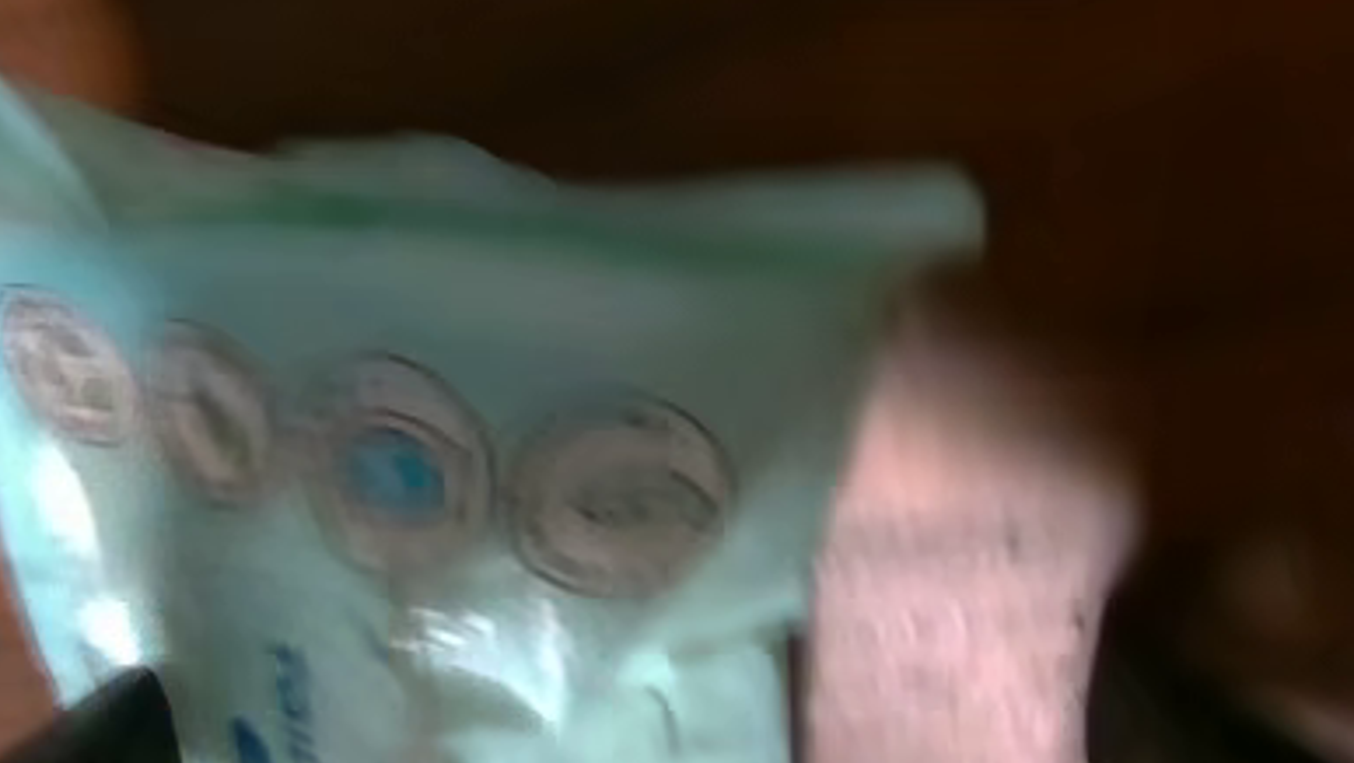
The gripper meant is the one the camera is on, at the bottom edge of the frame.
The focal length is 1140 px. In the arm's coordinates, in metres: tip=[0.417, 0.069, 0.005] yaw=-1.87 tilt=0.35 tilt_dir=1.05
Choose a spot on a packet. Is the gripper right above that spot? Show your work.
Packet: pixel (407, 400)
Where the gripper would land: (599, 744)
Error right in the picture: about -0.007 m
Error up in the picture: about 0.037 m
Picture right, in the arm's axes = (cos(yaw), sin(yaw)) = (cos(-1.87), sin(-1.87)) = (-0.295, -0.956)
Picture up, in the arm's axes = (-sin(yaw), cos(yaw)) = (0.956, -0.295)
Move = error right * picture right + error up * picture up = -0.007 * (-0.295, -0.956) + 0.037 * (0.956, -0.295) = (0.037, -0.004) m
Goal = tip + move = (0.417, 0.069) + (0.037, -0.004) = (0.454, 0.065) m
Distance to move = sqrt(0.037^2 + (-0.004)^2) = 0.037 m
Lined up (within 0.02 m)? 0.037 >= 0.02, so no
